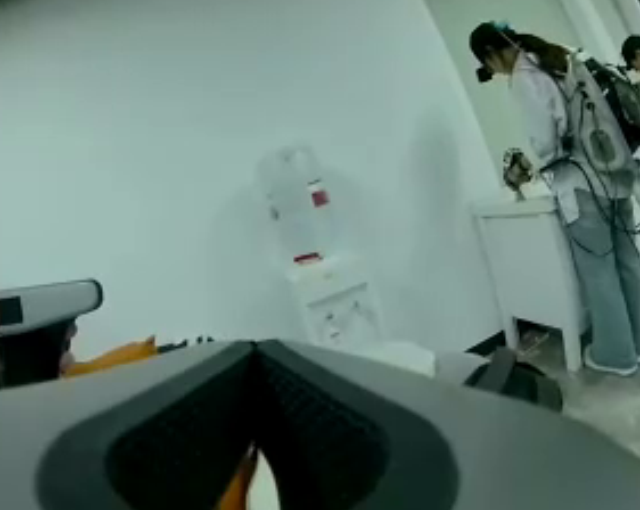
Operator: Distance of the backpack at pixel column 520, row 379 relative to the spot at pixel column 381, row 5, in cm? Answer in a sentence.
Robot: The distance of the spot at pixel column 381, row 5 from the backpack at pixel column 520, row 379 is about 186 centimeters.
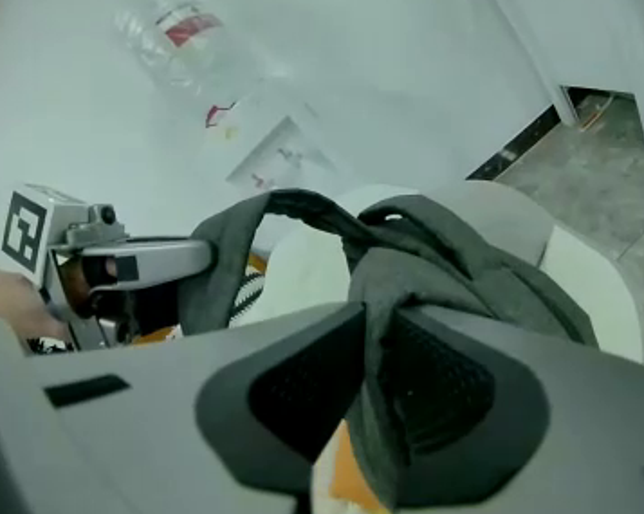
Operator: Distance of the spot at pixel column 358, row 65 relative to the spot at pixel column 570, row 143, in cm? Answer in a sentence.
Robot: The distance of the spot at pixel column 570, row 143 from the spot at pixel column 358, row 65 is about 89 centimeters.
